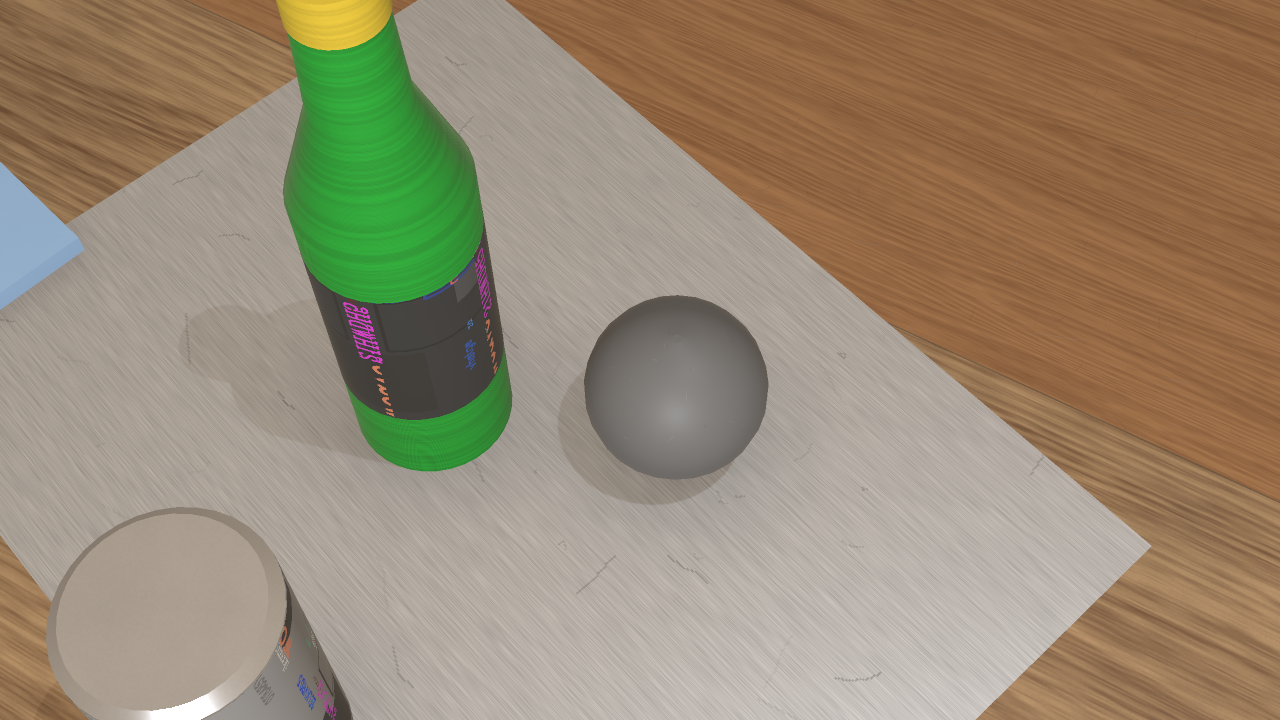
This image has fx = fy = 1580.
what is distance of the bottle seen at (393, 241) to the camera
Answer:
470 mm
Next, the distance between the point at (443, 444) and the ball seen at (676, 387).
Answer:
95 mm
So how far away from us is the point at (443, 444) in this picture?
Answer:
575 mm
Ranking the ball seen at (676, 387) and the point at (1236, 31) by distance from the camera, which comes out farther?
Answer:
The point at (1236, 31)
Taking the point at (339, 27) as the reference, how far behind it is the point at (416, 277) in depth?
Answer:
76 mm
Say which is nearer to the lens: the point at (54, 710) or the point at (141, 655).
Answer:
The point at (141, 655)
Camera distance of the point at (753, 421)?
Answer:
555 mm
